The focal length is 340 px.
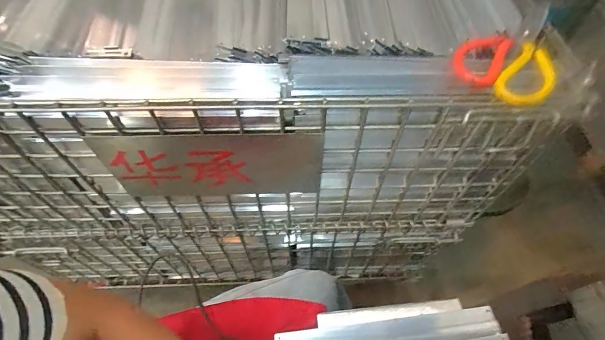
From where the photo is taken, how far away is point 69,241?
71.8 centimetres

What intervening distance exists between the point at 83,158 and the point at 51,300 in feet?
0.876

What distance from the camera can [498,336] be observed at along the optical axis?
485 millimetres

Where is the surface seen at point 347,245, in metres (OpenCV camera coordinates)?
(0.103, 0.173, 0.782)

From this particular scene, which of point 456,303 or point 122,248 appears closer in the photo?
point 456,303

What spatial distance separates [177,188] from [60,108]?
192 mm

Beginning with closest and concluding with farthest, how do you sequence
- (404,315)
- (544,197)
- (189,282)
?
(404,315), (189,282), (544,197)

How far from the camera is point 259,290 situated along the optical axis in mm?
555

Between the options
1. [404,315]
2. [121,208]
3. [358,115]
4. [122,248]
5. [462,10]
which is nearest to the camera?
[358,115]

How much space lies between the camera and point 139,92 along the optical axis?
438mm

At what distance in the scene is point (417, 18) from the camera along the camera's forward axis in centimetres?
69.3

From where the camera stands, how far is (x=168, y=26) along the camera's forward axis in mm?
655

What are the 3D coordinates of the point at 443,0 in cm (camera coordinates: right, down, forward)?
(27.5, -33.1, 67.3)

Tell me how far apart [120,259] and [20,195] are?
29.2 centimetres

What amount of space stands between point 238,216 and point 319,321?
239mm

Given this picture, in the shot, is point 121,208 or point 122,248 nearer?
point 121,208

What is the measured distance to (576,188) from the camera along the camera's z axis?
1208 millimetres

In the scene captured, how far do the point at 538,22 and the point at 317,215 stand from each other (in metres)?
0.439

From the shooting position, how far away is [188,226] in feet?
2.163

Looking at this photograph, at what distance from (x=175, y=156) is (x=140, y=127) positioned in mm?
59

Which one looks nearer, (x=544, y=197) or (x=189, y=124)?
(x=189, y=124)

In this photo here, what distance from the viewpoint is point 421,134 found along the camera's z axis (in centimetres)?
44.2

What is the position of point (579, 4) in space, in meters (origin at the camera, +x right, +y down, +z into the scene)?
(0.615, -0.366, 0.765)
